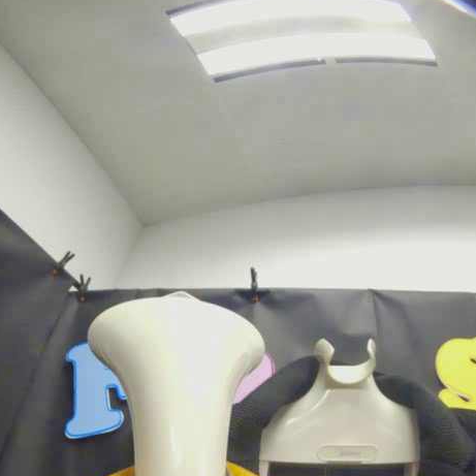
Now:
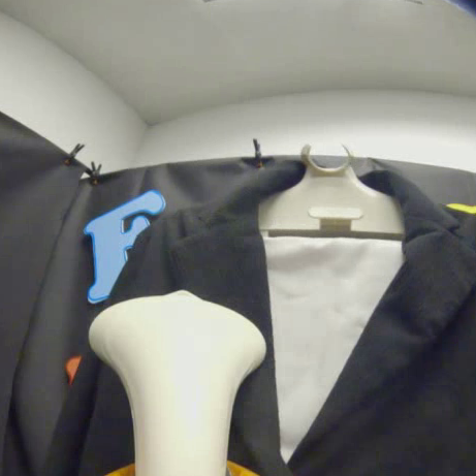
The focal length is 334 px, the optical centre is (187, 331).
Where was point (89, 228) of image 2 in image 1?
[72, 355]
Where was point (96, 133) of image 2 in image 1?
[88, 238]
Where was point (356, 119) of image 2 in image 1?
[354, 227]
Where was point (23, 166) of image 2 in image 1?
[8, 273]
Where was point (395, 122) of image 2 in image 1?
[394, 228]
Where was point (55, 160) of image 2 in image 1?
[42, 269]
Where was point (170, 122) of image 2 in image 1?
[167, 224]
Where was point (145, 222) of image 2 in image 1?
hidden
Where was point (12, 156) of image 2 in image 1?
out of view
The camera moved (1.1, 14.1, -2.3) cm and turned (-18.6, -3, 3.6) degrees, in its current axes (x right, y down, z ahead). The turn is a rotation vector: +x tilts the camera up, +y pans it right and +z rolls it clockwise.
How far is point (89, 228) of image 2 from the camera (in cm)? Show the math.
In image 1: (72, 355)
Lens distortion: too large to triangulate
Depth ~ 94.5 cm
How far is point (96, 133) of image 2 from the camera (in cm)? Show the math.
In image 1: (88, 238)
Lens distortion: too large to triangulate
Depth ~ 156.0 cm
